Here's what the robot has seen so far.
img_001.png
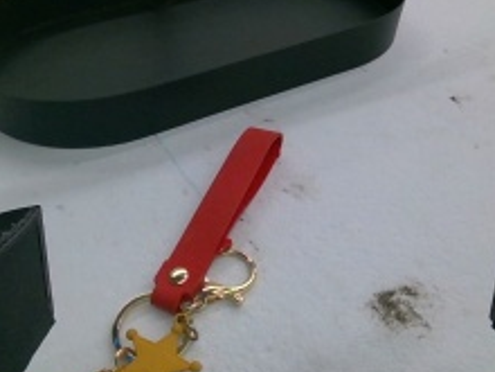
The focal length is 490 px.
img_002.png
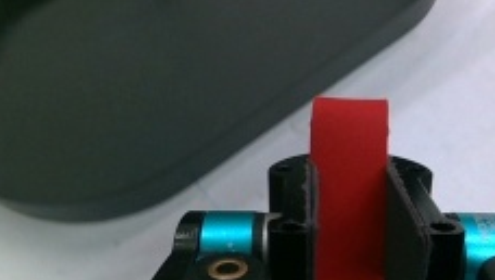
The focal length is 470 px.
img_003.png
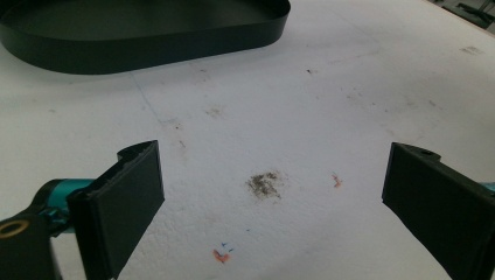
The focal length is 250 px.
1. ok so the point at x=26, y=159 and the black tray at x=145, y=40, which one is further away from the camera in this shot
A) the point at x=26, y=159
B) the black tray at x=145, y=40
B)
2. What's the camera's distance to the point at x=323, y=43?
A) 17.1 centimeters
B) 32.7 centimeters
B)
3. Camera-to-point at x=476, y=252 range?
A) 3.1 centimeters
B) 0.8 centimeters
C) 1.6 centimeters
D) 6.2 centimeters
D)
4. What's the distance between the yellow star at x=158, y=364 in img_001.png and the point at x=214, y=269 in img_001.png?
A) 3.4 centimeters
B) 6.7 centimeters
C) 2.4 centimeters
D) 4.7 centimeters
D)
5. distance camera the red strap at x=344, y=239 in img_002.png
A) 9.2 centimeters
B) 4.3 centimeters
A)
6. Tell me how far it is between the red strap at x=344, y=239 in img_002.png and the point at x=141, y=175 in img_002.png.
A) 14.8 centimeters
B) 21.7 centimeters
A)
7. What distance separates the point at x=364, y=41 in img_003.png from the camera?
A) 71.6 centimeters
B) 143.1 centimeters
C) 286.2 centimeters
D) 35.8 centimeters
D)
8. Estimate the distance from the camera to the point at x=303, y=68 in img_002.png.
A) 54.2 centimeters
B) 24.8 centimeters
B)
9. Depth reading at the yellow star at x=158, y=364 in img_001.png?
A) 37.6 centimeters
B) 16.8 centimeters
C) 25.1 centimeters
B)
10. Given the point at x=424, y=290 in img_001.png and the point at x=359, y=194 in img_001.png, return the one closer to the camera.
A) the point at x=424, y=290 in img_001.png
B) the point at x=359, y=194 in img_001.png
A)
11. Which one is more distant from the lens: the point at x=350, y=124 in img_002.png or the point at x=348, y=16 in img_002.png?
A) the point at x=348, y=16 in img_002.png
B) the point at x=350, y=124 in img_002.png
A)
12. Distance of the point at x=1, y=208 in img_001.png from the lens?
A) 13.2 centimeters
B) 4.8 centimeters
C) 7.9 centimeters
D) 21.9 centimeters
D)
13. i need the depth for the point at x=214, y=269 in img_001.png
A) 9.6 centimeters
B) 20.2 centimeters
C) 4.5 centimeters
B)
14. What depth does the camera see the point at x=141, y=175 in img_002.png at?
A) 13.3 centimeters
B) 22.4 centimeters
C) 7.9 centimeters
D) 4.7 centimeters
B)
